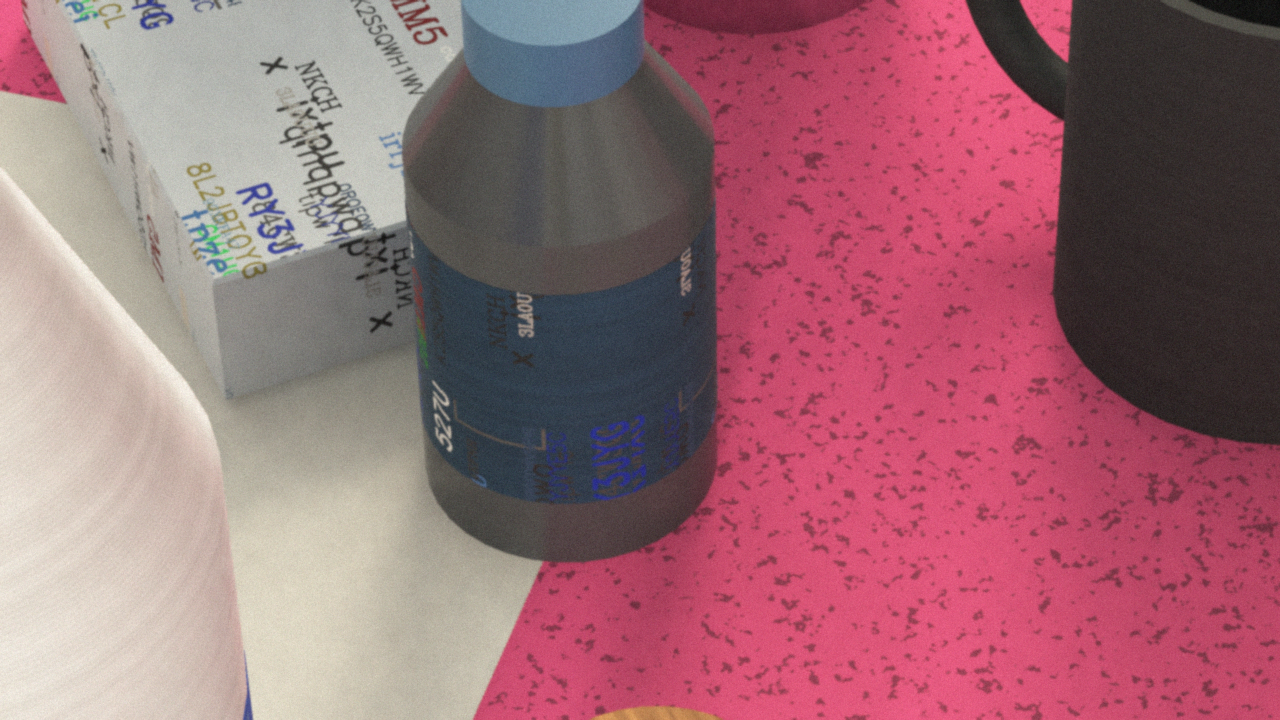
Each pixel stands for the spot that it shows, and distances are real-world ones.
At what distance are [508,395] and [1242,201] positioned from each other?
13.1 centimetres

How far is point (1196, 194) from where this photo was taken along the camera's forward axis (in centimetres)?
74.1

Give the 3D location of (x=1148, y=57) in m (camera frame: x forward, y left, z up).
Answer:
(0.729, -0.087, 0.051)

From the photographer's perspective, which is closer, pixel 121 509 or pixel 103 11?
pixel 121 509

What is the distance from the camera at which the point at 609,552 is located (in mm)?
757

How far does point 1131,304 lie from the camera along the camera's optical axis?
0.77m

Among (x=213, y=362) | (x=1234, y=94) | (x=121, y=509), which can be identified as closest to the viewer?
(x=121, y=509)

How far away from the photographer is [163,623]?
0.50m

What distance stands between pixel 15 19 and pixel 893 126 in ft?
0.59

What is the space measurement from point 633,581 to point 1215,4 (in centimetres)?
15.8

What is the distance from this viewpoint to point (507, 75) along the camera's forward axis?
69.7 cm

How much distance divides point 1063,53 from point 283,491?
0.626 ft

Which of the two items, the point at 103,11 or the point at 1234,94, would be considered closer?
the point at 1234,94

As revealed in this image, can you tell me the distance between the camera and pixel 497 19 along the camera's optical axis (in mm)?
695

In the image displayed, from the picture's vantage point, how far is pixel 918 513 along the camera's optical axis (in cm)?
76.5

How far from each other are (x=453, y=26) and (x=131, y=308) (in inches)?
3.21

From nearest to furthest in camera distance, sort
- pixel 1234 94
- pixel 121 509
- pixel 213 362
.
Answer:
pixel 121 509 → pixel 1234 94 → pixel 213 362

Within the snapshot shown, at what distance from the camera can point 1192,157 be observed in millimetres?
735

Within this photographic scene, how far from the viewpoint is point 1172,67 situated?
2.381 feet

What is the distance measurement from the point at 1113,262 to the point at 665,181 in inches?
3.91

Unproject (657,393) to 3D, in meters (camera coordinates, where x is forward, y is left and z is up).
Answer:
(0.736, -0.003, -0.006)

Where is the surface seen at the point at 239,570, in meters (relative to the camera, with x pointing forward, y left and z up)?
(0.758, 0.071, -0.037)
